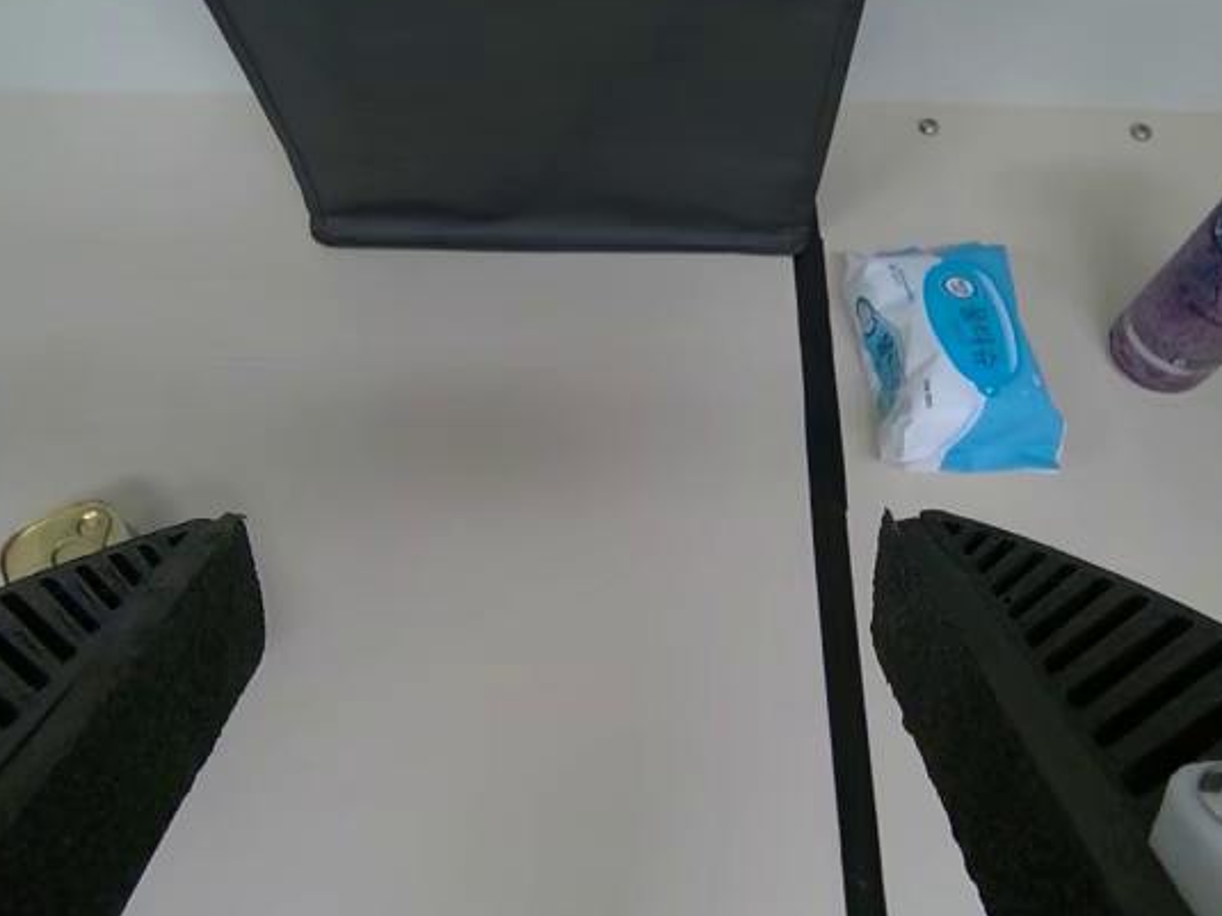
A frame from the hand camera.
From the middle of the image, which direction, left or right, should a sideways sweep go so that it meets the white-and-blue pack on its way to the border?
right
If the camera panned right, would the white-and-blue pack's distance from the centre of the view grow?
no
